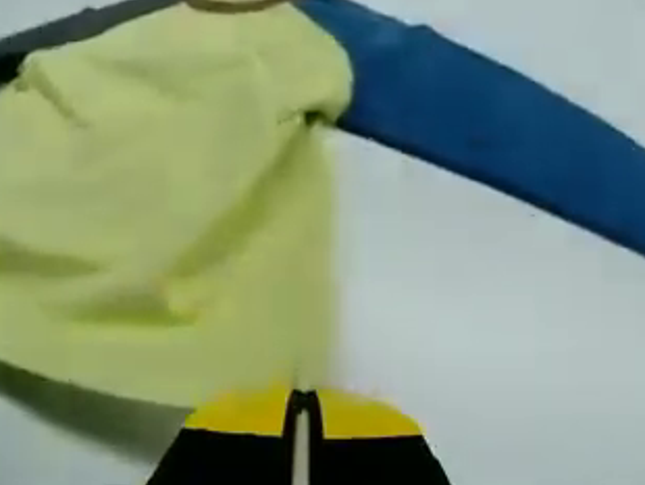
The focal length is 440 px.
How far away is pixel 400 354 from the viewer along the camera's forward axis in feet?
0.623

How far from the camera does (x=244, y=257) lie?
0.214 metres

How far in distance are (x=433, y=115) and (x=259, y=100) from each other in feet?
0.378

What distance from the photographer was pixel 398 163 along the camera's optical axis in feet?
0.832

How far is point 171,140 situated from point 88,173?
2.30 inches

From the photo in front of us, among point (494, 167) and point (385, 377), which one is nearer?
point (385, 377)

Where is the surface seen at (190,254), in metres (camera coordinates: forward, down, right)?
(0.209, 0.007, -0.064)

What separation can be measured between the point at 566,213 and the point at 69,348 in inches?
10.75

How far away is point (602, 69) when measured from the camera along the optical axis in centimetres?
31.2

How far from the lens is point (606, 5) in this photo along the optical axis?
1.285 feet

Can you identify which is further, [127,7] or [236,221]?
[127,7]

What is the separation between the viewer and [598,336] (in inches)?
7.33

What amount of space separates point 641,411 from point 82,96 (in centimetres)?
41.9

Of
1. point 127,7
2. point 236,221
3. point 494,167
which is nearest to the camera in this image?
point 236,221

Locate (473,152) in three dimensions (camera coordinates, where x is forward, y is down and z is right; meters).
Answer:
(0.255, -0.053, 0.093)

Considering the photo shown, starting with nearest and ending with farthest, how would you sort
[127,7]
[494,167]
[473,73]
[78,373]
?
[78,373], [494,167], [473,73], [127,7]

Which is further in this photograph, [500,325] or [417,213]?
[417,213]

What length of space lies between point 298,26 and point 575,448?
14.07 inches

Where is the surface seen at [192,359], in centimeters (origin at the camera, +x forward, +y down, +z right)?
(18.8, 5.4, -5.7)

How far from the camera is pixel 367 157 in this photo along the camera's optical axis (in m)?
0.256

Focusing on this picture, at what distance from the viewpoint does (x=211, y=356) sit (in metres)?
0.188

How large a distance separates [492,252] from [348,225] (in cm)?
7.6

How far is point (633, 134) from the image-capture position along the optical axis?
10.45 inches
